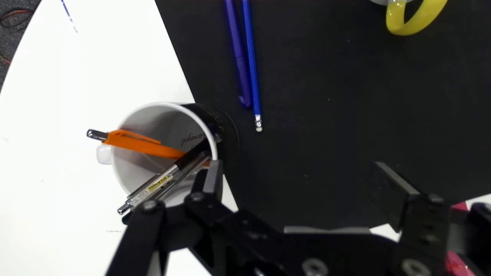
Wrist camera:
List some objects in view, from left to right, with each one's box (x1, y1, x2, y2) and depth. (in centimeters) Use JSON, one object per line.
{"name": "orange pen", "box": [87, 129, 185, 159], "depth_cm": 20.6}
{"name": "white mug", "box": [97, 102, 218, 206], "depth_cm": 29.7}
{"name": "silver black pen", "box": [117, 140, 209, 214], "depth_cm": 21.0}
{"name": "black mat", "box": [157, 0, 491, 228], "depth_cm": 27.3}
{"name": "purple pen", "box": [225, 0, 252, 107], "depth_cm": 27.8}
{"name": "blue pencil", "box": [242, 0, 262, 132], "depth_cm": 27.6}
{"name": "yellow handled mug", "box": [372, 0, 447, 36], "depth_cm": 18.9}

